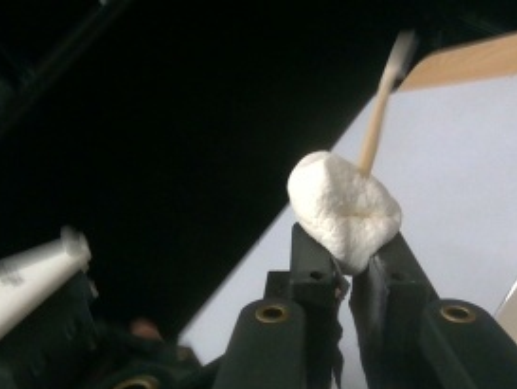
How about the marshmallow at (347, 209), does it exceed 10 millimetres across?
Yep.
Camera-to-marshmallow at (347, 209) range? A rough figure will do. Don't use digits.
Ninety-five millimetres.
